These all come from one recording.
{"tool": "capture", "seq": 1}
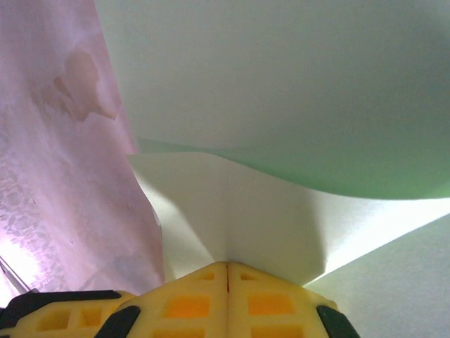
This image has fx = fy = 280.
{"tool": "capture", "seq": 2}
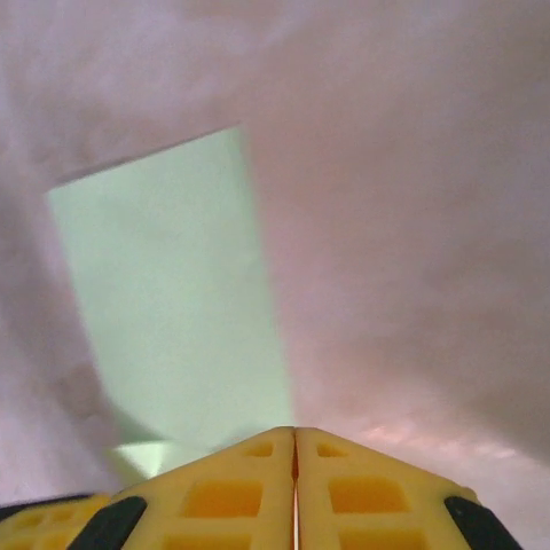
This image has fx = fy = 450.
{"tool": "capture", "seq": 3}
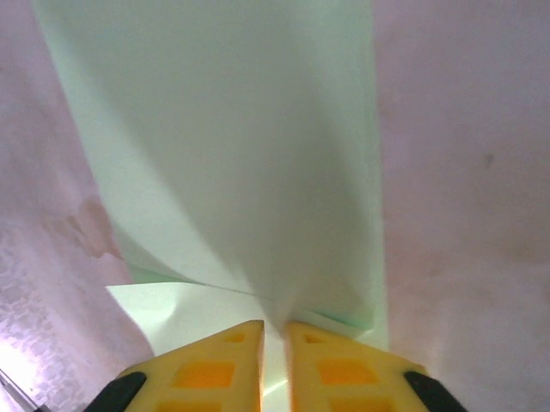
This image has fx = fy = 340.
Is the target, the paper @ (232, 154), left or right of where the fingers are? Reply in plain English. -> The paper @ (232, 154)? left.
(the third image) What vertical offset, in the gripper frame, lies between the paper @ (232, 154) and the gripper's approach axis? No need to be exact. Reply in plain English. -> Move 2 in up.
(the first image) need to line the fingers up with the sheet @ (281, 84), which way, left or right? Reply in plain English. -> Confirmed: right.
